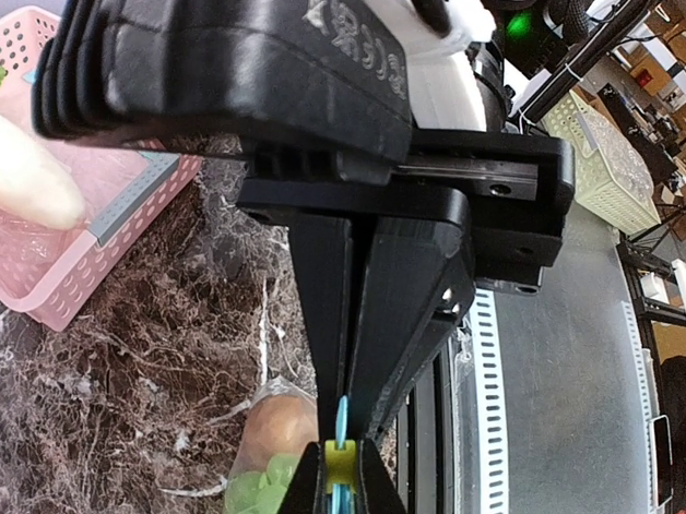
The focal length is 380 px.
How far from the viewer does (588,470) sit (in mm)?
334

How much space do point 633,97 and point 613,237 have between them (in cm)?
357.5

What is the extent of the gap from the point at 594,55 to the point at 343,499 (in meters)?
0.651

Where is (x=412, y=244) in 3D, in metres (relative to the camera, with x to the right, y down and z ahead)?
(0.016, -0.003, 0.088)

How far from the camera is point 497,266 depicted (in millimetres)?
121

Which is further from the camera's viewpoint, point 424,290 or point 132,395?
point 132,395

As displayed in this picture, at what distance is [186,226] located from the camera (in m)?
0.295

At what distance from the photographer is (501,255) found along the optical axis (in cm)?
11.6

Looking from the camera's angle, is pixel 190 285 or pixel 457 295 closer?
pixel 457 295

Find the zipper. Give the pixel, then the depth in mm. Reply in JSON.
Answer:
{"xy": [342, 419], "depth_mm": 94}

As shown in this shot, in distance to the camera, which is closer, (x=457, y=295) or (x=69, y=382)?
(x=457, y=295)

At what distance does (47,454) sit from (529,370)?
1.470 ft

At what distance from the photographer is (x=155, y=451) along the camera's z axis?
21.2 cm

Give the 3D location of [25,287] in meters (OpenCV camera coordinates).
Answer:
(-0.243, 0.024, 0.214)

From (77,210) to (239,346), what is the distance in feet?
0.522

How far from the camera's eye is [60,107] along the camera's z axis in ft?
0.094

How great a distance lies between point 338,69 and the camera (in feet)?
0.119

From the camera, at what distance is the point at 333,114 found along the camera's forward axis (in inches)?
1.51
